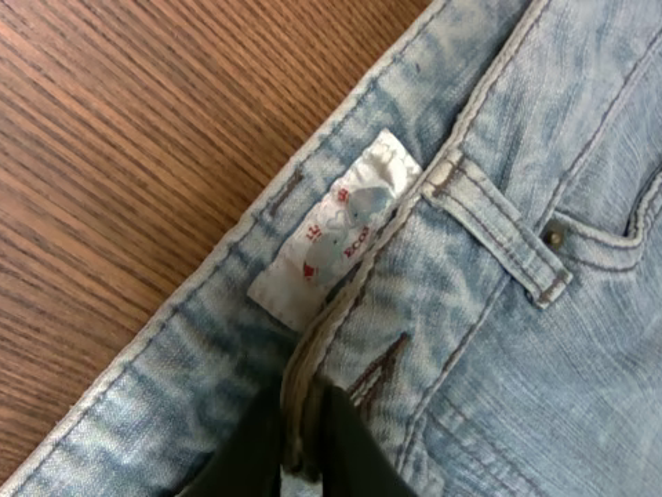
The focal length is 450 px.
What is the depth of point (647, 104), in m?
0.143
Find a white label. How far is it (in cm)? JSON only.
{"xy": [324, 247], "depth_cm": 11.7}
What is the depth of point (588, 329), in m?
0.158
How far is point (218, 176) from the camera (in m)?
0.103
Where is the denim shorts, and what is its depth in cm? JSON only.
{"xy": [523, 332], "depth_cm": 14.7}
